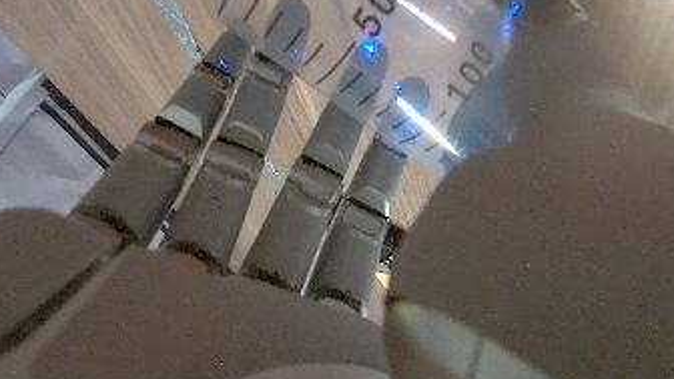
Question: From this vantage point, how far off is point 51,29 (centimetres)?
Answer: 35.5

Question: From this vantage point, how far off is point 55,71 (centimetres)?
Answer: 42.9

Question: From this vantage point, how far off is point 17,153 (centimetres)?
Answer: 44.4

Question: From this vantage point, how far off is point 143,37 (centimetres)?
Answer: 29.9

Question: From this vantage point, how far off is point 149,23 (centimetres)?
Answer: 28.2

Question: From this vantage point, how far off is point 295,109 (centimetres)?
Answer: 28.7

